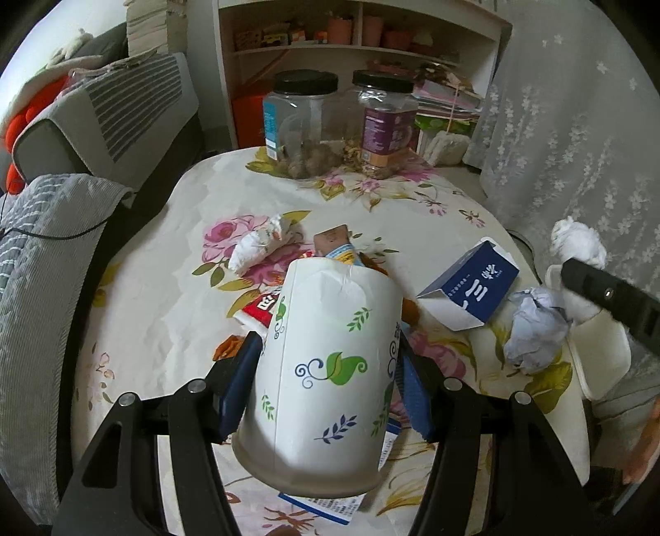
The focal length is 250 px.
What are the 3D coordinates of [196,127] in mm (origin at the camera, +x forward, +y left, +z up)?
(863, 553, 625)

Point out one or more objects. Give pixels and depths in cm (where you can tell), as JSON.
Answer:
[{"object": "floral table", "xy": [165, 289], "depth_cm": 25.3}, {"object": "shelf", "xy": [355, 47]}, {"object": "white paper cup", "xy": [326, 371], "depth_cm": 7.4}, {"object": "blue carton", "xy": [474, 285], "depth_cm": 21.8}, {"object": "grey-white paper ball", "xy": [534, 334], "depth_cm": 18.8}, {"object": "sofa", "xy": [103, 116]}]

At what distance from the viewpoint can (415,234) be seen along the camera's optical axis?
30.7 cm

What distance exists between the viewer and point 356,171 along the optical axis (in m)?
0.389

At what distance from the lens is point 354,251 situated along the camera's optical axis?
216 mm

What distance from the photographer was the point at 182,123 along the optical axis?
684 mm

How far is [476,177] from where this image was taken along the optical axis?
0.888m

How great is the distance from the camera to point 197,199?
0.348 metres

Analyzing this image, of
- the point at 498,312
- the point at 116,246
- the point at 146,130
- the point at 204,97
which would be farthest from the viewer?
the point at 204,97

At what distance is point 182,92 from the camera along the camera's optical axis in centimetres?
63.2

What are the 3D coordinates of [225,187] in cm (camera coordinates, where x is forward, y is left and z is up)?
(35.9, 15.6, 13.3)

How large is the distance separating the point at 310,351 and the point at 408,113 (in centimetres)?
37.4

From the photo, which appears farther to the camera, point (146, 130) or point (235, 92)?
point (235, 92)

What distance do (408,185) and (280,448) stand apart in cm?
38.9

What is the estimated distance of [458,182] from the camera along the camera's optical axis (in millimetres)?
854

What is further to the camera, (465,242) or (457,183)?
(457,183)

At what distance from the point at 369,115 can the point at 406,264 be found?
0.218 m

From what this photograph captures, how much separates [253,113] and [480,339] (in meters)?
0.868
